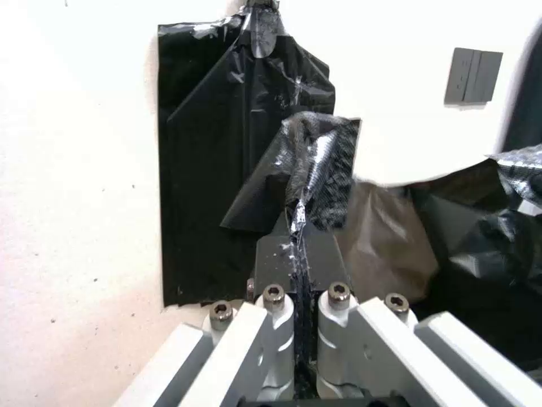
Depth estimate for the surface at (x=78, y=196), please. 38.5 centimetres
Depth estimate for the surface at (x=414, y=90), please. 50.8 centimetres
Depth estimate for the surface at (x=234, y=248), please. 47.5 centimetres
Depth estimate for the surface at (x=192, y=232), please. 45.0 centimetres
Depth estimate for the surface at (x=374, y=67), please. 47.8 centimetres
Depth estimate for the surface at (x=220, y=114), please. 39.8 centimetres
